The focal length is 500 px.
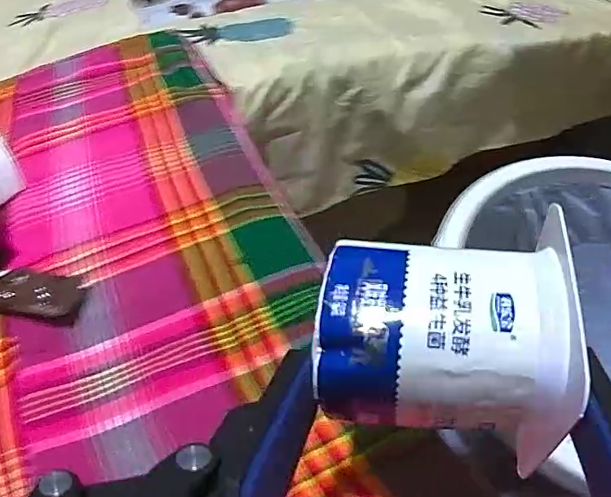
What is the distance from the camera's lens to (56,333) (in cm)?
21.9

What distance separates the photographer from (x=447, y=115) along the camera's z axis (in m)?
0.670

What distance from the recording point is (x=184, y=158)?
1.018 feet

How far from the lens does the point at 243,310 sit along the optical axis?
0.751 ft

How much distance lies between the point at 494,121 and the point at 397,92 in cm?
19.7

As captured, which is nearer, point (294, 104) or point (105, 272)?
point (105, 272)

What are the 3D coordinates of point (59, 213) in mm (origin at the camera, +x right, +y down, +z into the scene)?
(-150, -19, 277)

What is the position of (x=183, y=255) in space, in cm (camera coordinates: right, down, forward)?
(-6.3, 0.4, 25.3)

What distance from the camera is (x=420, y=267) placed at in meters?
0.117

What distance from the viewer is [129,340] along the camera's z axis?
217mm

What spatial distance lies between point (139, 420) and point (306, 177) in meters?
0.495

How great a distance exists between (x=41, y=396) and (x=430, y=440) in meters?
0.168

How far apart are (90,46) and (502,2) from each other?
2.290ft

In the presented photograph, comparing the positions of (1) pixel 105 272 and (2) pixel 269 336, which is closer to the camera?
(2) pixel 269 336

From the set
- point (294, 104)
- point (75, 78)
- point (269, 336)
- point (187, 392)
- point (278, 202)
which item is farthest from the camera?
point (294, 104)

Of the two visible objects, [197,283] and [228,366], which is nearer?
[228,366]

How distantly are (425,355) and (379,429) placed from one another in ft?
0.304

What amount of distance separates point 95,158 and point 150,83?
0.097 meters

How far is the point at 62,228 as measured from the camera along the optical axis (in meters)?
0.267

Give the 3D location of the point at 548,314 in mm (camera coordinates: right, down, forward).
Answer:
(53, 15, 101)

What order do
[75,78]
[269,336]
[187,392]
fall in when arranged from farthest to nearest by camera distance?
1. [75,78]
2. [269,336]
3. [187,392]

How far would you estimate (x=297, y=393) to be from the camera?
0.350 feet

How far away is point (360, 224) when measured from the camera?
0.850 metres
